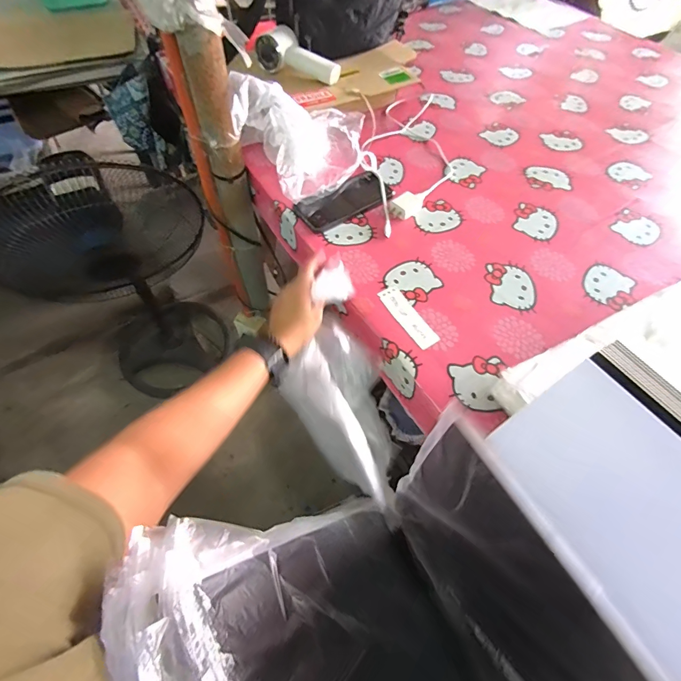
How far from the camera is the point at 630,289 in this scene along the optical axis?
545 mm

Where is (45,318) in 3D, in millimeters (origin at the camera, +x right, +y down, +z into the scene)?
(-1227, -92, 1541)

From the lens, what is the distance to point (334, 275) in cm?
49.2

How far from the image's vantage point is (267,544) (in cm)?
26.0

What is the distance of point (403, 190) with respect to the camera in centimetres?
64.4

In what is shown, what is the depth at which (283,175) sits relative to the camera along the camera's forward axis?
2.035 feet

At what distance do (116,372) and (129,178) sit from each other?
0.90m

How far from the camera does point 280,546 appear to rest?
0.887 feet

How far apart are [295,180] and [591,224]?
1.638ft

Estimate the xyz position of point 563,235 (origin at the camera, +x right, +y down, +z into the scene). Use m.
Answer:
(0.362, -0.170, 0.601)

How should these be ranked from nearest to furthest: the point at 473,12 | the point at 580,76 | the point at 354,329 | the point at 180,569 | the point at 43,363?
the point at 180,569 → the point at 354,329 → the point at 580,76 → the point at 473,12 → the point at 43,363

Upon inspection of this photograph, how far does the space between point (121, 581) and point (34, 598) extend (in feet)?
0.12

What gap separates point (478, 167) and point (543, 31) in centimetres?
71.4

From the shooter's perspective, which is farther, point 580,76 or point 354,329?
point 580,76

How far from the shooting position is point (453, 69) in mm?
899

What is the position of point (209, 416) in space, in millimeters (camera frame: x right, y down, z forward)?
(-139, 80, 395)

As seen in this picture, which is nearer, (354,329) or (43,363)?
(354,329)

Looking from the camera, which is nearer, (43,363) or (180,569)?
(180,569)

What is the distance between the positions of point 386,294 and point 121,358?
122.2 cm

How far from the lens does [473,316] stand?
1.694 ft

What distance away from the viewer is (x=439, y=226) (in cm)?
60.8

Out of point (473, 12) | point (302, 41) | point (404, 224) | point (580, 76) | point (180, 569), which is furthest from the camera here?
point (473, 12)

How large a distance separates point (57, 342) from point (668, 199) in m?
1.80
